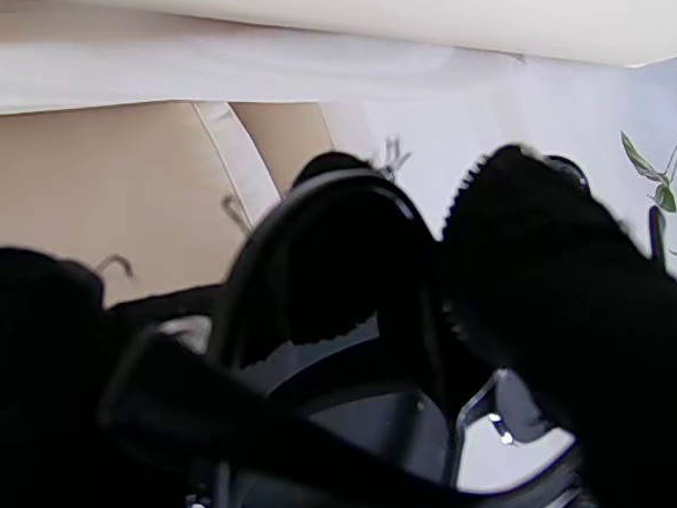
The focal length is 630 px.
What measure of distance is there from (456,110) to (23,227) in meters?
0.451

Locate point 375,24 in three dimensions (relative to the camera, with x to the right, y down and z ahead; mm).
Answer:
(31, -206, 576)

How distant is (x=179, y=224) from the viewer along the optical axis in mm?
453

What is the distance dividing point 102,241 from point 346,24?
30.1 centimetres

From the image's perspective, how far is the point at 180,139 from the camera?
1.520ft

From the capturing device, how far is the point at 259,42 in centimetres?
52.7

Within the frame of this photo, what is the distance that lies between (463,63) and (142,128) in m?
0.386

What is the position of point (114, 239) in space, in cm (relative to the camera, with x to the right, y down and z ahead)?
(-15.5, -1.0, 42.2)

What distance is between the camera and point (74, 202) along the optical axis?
1.343ft

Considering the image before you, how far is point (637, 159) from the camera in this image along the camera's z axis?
866mm

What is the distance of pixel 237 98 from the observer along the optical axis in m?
0.501

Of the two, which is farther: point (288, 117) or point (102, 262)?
point (288, 117)

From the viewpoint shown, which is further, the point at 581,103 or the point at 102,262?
the point at 581,103

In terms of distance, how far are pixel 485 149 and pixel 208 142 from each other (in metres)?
0.331

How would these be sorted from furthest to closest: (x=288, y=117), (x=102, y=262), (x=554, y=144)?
(x=554, y=144) > (x=288, y=117) > (x=102, y=262)

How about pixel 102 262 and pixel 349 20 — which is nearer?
pixel 102 262

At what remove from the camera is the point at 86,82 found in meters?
0.420

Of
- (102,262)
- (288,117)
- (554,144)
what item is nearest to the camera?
(102,262)

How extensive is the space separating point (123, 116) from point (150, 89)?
1.14 inches

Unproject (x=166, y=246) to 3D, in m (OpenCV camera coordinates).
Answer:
(-0.125, -0.005, 0.444)

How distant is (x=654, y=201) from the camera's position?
87.7cm

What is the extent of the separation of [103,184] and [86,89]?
0.217 ft

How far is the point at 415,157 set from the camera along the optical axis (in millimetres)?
623
